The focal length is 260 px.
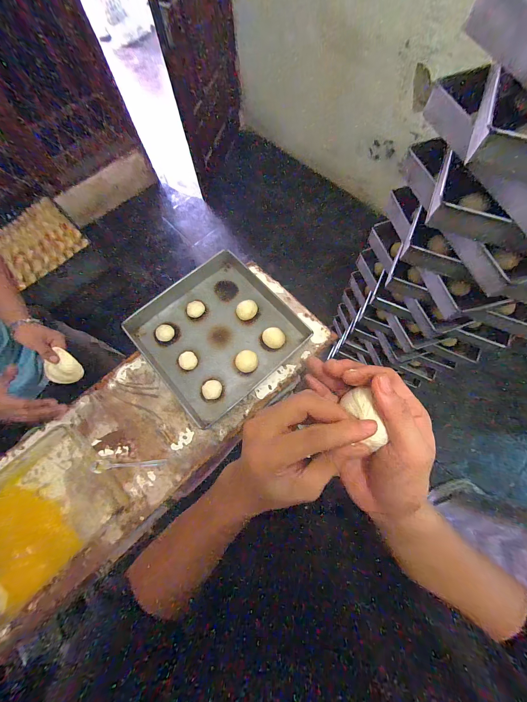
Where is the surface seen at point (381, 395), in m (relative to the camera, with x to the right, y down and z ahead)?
(0.092, 0.035, 0.202)

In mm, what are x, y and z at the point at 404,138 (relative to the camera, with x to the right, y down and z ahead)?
(848, -1281, 1558)

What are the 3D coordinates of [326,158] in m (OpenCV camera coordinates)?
(0.486, -1.494, 2.005)

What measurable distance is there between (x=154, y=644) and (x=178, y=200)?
2424mm

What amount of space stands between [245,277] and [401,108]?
5.067 feet

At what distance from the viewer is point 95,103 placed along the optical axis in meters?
1.57

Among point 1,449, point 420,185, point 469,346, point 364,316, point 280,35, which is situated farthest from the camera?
point 280,35

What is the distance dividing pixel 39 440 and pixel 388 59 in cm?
231.4

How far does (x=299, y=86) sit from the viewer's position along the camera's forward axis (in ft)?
5.88

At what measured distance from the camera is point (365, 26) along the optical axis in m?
1.38

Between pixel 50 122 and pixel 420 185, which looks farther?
pixel 50 122

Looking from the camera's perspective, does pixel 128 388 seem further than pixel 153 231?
No

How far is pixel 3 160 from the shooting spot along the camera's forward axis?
1287 millimetres

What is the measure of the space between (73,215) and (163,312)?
1406 mm

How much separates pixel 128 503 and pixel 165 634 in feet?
0.94

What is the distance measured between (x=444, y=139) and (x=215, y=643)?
120.4 cm

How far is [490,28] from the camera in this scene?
41.1 cm

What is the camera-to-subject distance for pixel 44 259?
1.48 meters

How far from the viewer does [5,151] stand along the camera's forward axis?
4.227 ft

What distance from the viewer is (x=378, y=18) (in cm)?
131.8

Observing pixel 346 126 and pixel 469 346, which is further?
pixel 346 126

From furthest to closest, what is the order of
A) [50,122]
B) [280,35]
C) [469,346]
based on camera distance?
[280,35]
[50,122]
[469,346]

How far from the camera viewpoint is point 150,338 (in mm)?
811
